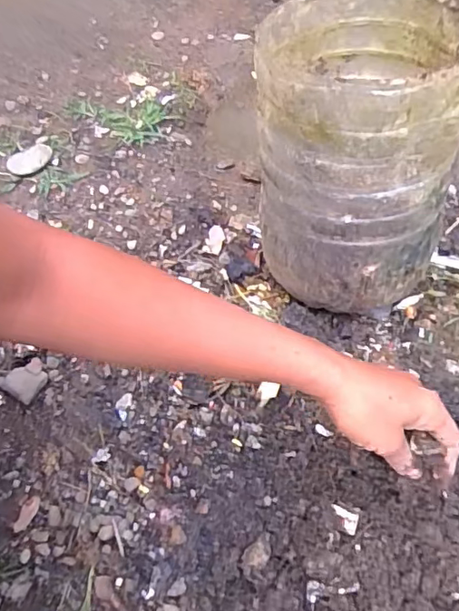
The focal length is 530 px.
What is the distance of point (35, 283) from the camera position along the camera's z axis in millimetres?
298

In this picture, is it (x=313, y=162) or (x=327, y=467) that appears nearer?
(x=313, y=162)

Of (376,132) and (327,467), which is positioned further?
(327,467)

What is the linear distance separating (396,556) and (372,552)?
0.020m

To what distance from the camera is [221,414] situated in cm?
55.3

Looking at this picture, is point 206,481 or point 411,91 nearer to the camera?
point 411,91

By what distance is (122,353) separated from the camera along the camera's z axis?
0.336m

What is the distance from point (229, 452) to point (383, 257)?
24.3cm

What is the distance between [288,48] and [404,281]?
0.866 feet

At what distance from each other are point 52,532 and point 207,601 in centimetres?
15.4

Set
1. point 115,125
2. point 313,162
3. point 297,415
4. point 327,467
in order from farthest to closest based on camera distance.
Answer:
point 115,125 > point 297,415 > point 327,467 > point 313,162

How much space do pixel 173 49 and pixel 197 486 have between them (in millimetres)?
757

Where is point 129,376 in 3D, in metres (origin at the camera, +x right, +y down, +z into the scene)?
(-0.109, 0.076, 0.570)

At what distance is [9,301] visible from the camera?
0.294 meters

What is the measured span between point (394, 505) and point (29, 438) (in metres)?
0.357

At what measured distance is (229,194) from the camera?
742 millimetres

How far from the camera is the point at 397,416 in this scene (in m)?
0.374

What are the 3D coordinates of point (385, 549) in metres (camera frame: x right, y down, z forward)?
(0.127, 0.198, 0.446)

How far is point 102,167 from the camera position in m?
0.749

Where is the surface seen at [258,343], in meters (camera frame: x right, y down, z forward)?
(0.019, 0.025, 0.354)

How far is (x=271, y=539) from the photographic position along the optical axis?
0.476 metres

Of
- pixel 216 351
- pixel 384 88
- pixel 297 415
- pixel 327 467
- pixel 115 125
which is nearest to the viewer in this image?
pixel 216 351

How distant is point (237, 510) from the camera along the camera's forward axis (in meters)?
0.496
